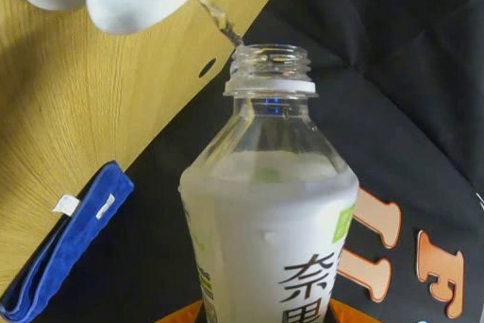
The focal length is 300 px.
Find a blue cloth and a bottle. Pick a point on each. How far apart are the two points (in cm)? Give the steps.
Blue cloth: at (39, 280), depth ~ 29.2 cm
Bottle: at (270, 187), depth ~ 7.9 cm
Difference in the image plane ~ 33.7 cm
Depth difference = 29.2 - 7.9 = 21.3 cm
Distance = sqrt(difference in the image plane**2 + depth difference**2) = sqrt(33.7**2 + 21.3**2) = 39.9 cm
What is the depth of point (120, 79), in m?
0.263
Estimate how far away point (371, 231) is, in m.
0.711
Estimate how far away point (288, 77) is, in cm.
9.2
